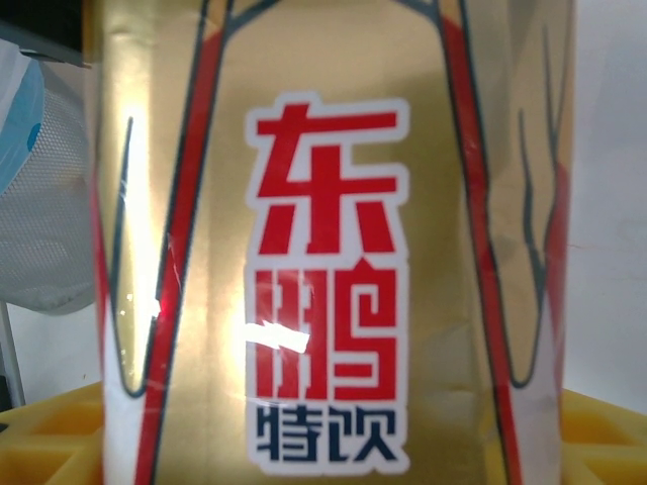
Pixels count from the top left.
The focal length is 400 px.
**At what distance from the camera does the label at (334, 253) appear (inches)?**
2.0in

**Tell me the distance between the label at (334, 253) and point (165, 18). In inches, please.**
1.5in

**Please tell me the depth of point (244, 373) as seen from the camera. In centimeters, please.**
4.9cm

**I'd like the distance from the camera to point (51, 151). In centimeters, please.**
33.3cm

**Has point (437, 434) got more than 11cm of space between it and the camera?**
No

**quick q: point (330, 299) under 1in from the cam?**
No

